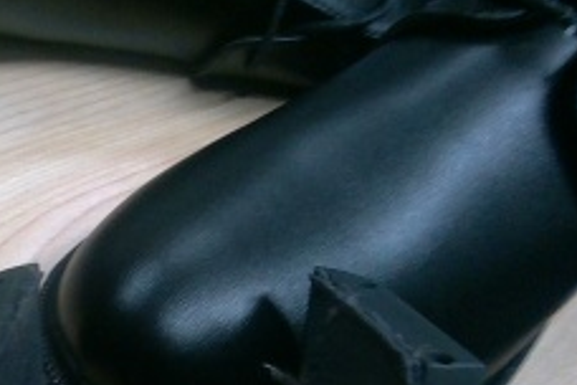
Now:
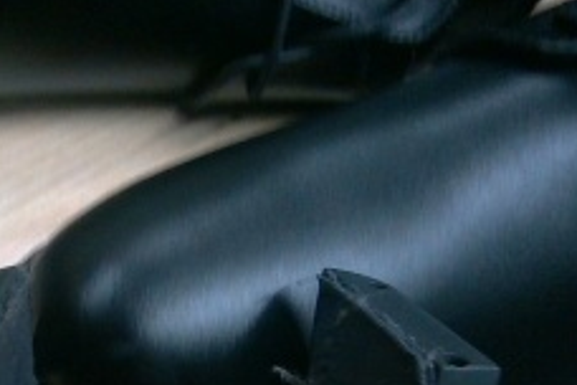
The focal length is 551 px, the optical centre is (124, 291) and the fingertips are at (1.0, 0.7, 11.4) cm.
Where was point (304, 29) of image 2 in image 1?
[297, 19]
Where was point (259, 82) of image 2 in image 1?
[255, 61]
